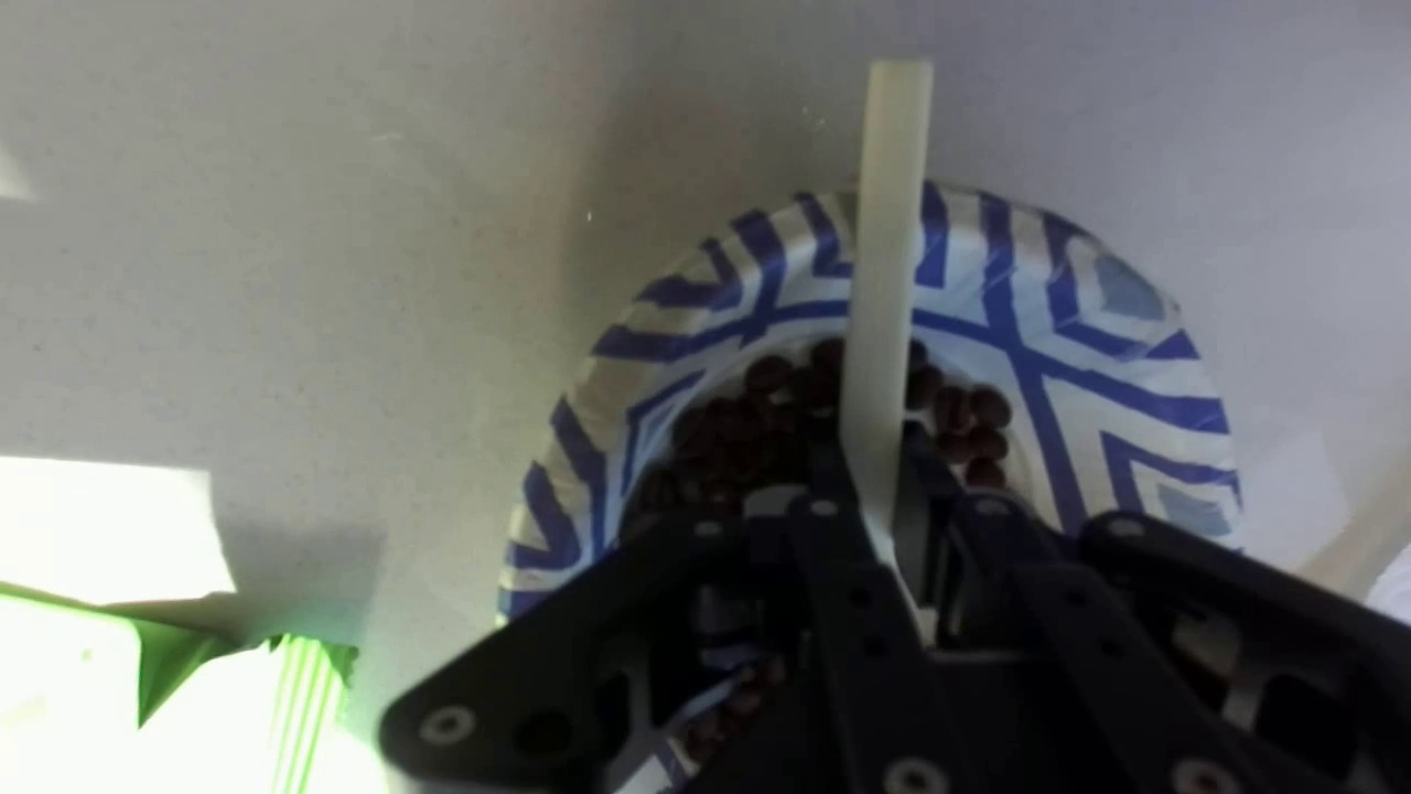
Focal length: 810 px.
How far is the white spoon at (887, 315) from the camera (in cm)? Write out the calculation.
True size ≈ 1.1 cm
Edge pixels: (850, 313), (910, 317)
Size in the image = √((910 - 850)² + (317 - 313)²) = 60 px
Depth = focal length × true size / size in the image = 810 × 1.1 / 60 = 14.9 cm
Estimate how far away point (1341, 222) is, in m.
0.201
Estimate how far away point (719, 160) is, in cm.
16.7
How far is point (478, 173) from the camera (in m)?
0.158
